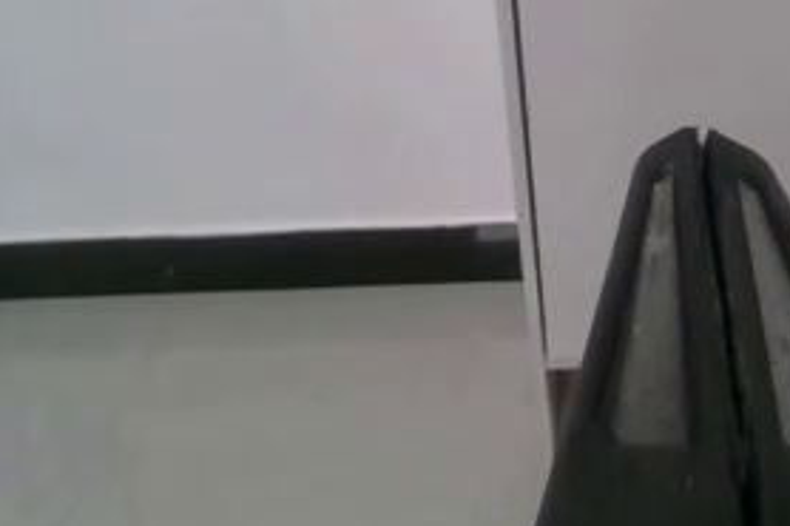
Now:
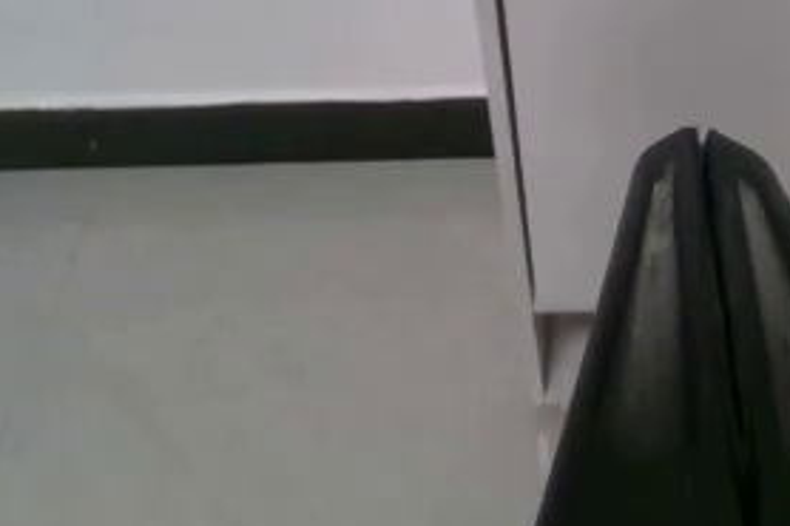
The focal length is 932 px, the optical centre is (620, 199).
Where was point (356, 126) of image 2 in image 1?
[396, 247]
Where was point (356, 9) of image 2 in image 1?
[402, 145]
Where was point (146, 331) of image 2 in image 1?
[209, 422]
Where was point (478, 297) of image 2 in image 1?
[500, 388]
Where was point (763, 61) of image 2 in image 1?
[723, 130]
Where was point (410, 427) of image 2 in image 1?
[441, 497]
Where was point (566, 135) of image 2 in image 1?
[577, 196]
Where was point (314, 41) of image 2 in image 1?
[365, 173]
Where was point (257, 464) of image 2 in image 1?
out of view
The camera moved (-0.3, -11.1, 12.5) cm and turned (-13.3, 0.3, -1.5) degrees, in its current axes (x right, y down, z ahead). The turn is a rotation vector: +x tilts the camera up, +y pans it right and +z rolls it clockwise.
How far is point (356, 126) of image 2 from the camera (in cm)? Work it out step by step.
In image 1: (396, 247)
Lens distortion: small
With the camera's turn undone = (396, 247) rotated by (13.3, -0.3, 1.5) degrees = (389, 23)
Disparity in y = 23 − 126 = -103 px
Pixels from centre = 23 − 199 = -176 px
Depth = (focal length × move down − pixels from centre × move ahead) ÷ disparity = (932 × (-11.1) − (-176) × 12.5) ÷ (-103) = (-10345.2 − (-2200)) ÷ (-103) = -8145.2 ÷ (-103) = 79.1 cm
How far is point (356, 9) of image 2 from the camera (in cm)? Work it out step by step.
In image 1: (402, 145)
Lens distortion: small
With the camera's turn undone = (402, 145) rotated by (13.3, -0.3, 1.5) degrees = (392, -85)
Disparity in y = -85 − 9 = -94 px
Pixels from centre = -85 − 199 = -284 px
Depth = (focal length × move down − pixels from centre × move ahead) ÷ disparity = (932 × (-11.1) − (-284) × 12.5) ÷ (-94) = (-10345.2 − (-3550)) ÷ (-94) = -6795.2 ÷ (-94) = 72.3 cm
